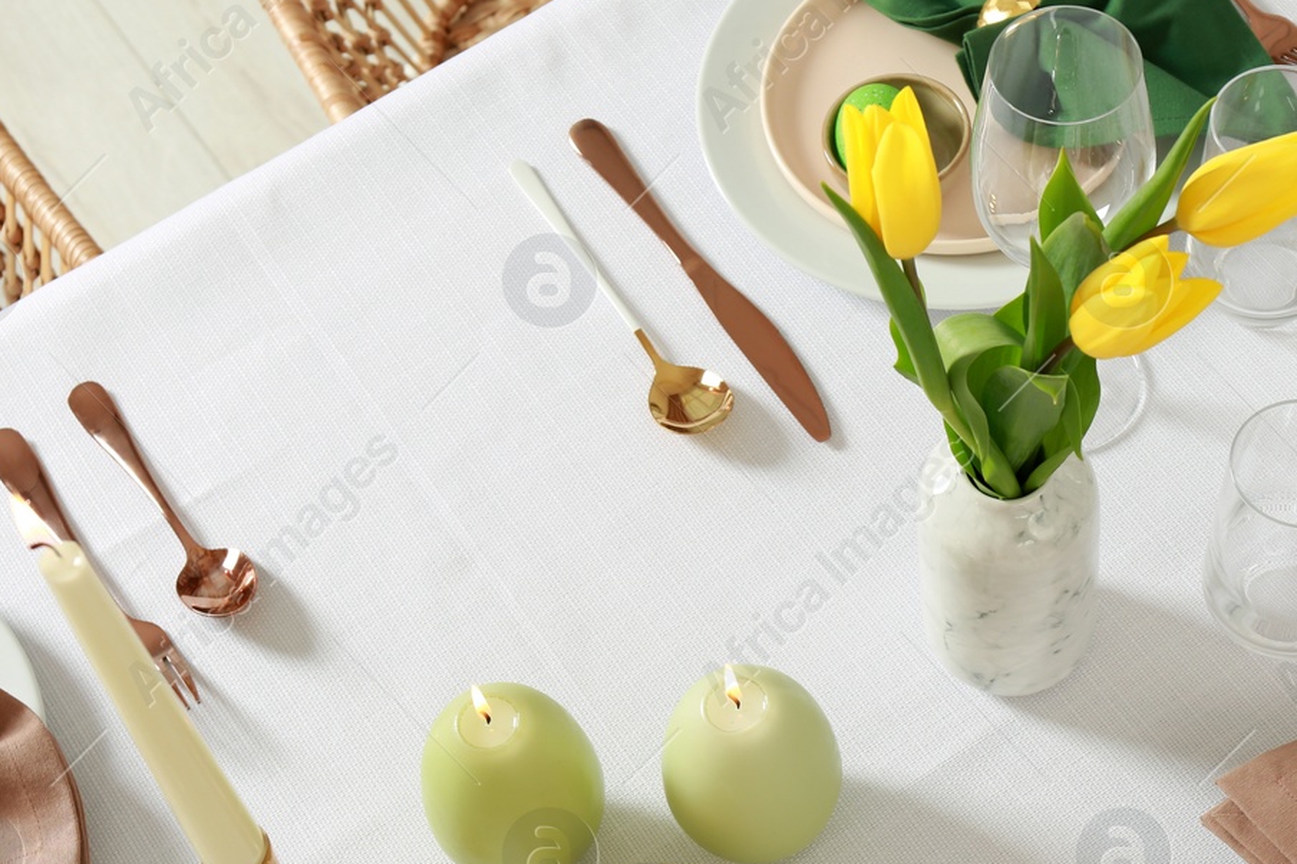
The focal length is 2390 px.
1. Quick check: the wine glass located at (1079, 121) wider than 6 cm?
yes
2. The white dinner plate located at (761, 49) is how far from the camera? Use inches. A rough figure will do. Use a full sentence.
From the lens, the white dinner plate located at (761, 49) is about 50 in away.
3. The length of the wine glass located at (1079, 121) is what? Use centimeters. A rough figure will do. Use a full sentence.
The physical length of the wine glass located at (1079, 121) comes to roughly 20 cm.
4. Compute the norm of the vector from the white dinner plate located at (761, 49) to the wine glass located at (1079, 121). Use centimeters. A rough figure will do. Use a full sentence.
Measured point to point, the white dinner plate located at (761, 49) and the wine glass located at (1079, 121) are 28 cm apart.
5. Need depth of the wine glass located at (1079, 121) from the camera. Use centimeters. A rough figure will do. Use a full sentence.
From the viewpoint of this photo, the wine glass located at (1079, 121) is 105 cm away.
